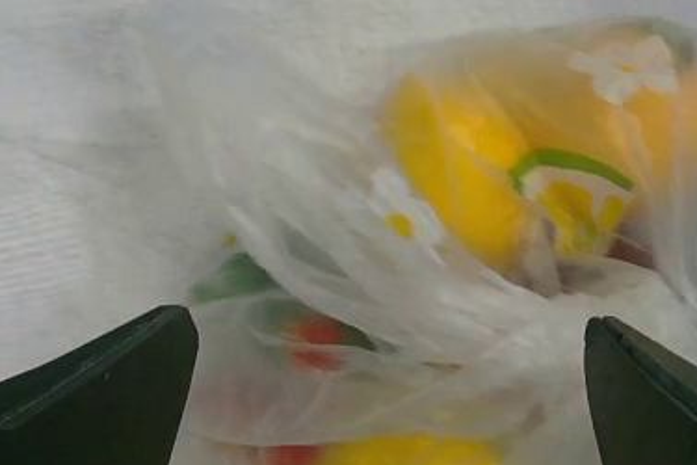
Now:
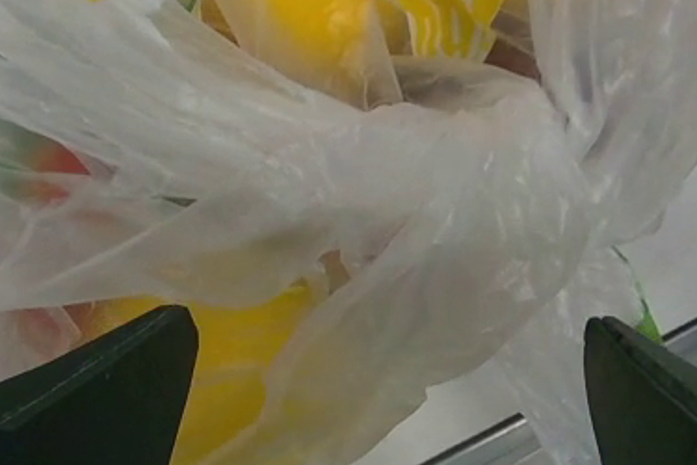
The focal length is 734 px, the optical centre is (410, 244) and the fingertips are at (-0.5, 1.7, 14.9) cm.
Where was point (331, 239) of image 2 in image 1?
[537, 392]
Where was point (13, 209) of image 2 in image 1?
[310, 374]
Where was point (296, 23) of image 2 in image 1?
[483, 233]
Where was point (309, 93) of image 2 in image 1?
[516, 289]
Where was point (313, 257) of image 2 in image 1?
[525, 405]
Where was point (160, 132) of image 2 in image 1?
[433, 320]
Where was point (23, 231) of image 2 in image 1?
[318, 391]
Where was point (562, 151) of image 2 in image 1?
[685, 322]
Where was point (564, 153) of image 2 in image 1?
[687, 323]
